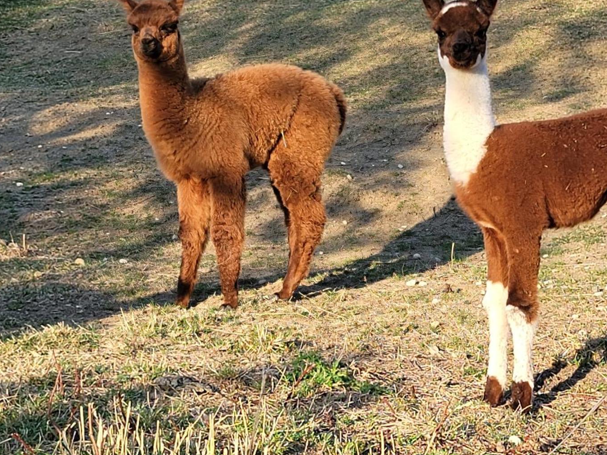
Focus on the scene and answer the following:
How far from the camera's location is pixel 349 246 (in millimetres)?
8812

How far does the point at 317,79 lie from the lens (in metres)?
7.54

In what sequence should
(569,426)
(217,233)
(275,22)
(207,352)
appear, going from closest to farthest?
(569,426) < (207,352) < (217,233) < (275,22)

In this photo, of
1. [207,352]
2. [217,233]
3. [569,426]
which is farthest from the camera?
[217,233]

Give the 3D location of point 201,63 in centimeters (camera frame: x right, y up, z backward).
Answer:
(-125, 202, -1322)

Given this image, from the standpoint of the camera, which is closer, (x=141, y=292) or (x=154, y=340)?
(x=154, y=340)

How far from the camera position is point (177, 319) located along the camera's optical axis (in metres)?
6.55

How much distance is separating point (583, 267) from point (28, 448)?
439 centimetres

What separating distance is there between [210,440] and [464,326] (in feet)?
8.04

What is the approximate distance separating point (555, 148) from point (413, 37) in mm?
8306

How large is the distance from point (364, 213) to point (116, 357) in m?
3.94

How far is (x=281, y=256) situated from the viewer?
8554mm

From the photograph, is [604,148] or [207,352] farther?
[207,352]

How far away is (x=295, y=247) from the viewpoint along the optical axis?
7283 millimetres

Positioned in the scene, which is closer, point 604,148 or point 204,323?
point 604,148

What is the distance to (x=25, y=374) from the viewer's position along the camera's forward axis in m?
5.59

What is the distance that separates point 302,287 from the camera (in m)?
7.63

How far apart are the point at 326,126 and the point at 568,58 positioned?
562 cm

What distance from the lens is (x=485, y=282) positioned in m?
7.25

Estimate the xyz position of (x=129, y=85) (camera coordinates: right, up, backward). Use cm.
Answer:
(-205, 168, -1269)

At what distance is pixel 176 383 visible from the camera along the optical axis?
536 cm

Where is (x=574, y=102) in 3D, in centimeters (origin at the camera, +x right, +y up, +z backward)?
(280, 130, -1100)

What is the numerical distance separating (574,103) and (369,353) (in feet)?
19.7
